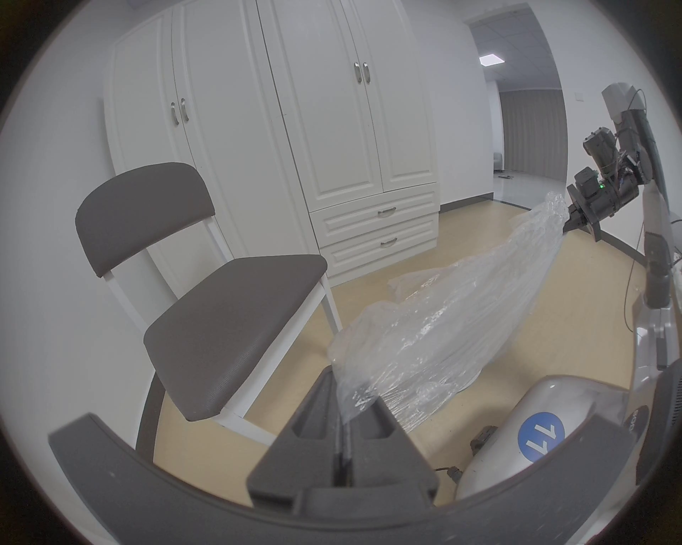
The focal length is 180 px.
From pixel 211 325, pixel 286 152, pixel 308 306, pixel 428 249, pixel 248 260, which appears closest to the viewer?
pixel 211 325

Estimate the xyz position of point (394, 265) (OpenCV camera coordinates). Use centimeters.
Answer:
(33.0, -4.6, 111.4)

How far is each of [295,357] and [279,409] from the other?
218mm

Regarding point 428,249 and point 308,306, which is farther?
point 428,249

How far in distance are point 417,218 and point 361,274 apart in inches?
18.80

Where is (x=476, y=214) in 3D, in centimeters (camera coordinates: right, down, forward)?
(139.0, -60.6, 157.7)

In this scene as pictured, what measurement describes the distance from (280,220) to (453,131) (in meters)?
1.889

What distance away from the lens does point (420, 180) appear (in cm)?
91.5

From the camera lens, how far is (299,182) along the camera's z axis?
0.739 metres

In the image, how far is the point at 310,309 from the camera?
0.388 meters

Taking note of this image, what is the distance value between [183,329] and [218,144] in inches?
27.59

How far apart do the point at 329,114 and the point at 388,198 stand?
19.47 inches

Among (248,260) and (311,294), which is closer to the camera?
(311,294)

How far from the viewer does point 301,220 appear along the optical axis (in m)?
0.820

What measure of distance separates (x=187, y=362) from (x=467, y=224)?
75.65 inches

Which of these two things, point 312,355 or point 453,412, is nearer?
point 453,412

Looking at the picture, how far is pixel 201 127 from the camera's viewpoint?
49.2cm

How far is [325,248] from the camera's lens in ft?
3.048

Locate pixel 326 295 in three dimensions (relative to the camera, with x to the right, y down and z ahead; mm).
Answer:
(-34, 54, 454)

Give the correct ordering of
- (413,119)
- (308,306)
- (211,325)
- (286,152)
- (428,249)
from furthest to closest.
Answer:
(428,249)
(413,119)
(286,152)
(308,306)
(211,325)

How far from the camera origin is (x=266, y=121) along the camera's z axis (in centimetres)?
57.5

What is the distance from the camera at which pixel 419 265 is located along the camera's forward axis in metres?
1.060

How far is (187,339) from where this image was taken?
9.95 inches
